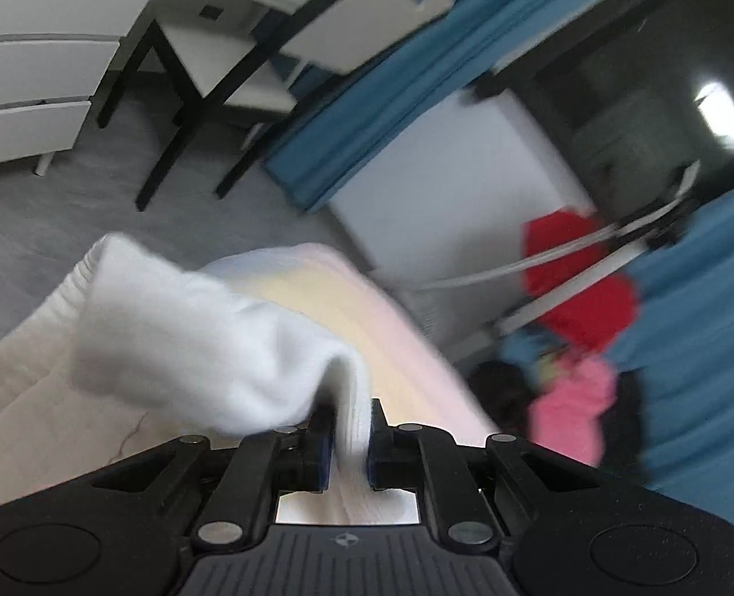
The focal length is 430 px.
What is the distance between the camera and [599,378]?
128.6 centimetres

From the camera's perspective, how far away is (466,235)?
5.323ft

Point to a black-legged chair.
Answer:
(240, 56)

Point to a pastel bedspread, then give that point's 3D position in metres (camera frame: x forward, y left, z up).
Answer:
(378, 331), at (0.430, -0.011, -0.034)

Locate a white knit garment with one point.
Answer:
[195, 343]

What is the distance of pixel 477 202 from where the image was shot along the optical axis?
1574 mm

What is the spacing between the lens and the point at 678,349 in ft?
4.39

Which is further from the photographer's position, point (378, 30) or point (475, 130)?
point (475, 130)

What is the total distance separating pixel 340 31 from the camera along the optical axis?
2.894ft

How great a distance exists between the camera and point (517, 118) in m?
1.41

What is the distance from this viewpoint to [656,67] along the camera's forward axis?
1.18 m

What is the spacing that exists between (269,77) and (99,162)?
58.0 cm

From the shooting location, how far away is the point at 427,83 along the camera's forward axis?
1397mm

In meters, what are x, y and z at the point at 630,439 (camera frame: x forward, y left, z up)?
(1.212, -0.901, -0.474)

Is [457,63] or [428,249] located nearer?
[457,63]

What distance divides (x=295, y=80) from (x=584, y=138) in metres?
1.11

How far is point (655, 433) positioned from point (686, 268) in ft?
2.35

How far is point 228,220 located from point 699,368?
1.86 metres

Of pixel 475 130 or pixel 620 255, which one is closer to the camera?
pixel 620 255

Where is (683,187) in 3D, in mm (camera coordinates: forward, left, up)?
(802, -762, 265)
